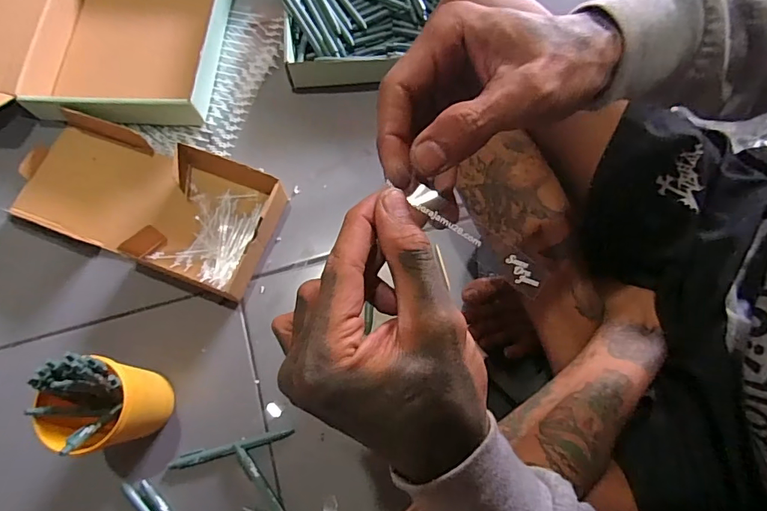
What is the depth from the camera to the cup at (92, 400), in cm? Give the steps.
Opposite edges: (28, 410), (174, 410)
Real span across the line of sight ≈ 15.7 cm
Span in pixels = 174 - 28 = 146 px
Focal length ≈ 450 px
Distance = focal length · real span / span in pixels = 450 · 15.7 / 146 = 48.4 cm
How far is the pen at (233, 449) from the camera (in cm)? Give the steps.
Opposite edges: (167, 466), (294, 432)
Real span across the line of sight ≈ 15.3 cm
Span in pixels = √((294 - 167)² + (466 - 432)²) = 131 px
Distance = focal length · real span / span in pixels = 450 · 15.3 / 131 = 52.6 cm
